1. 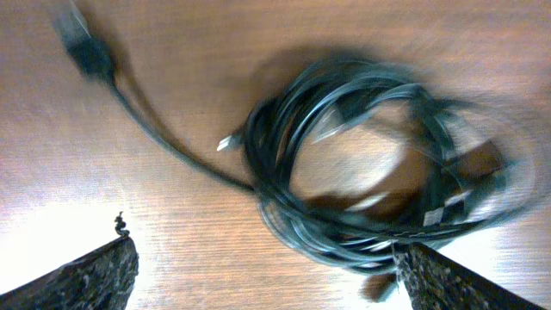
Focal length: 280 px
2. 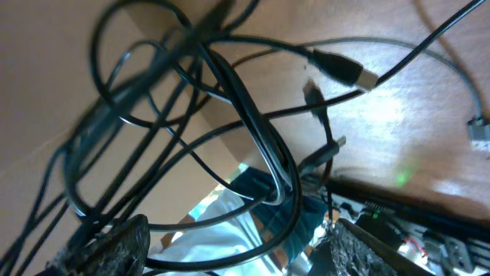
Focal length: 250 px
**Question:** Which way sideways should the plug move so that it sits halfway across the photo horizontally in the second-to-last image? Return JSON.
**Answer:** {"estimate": "right"}

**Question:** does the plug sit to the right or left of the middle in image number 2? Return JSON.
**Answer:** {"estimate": "right"}

